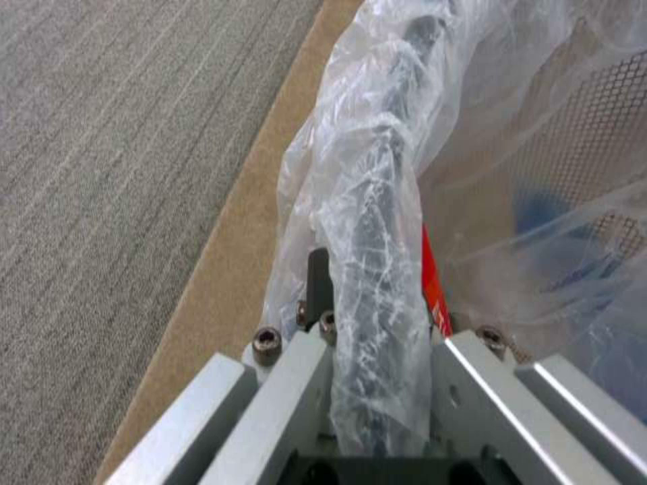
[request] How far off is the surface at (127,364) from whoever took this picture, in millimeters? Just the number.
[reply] 443
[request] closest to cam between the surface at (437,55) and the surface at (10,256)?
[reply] surface at (437,55)
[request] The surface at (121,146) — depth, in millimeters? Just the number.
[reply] 576
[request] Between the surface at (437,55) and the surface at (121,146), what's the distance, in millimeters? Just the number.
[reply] 613
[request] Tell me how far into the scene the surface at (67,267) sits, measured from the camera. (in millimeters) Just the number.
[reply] 485
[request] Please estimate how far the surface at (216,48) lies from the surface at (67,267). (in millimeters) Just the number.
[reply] 427
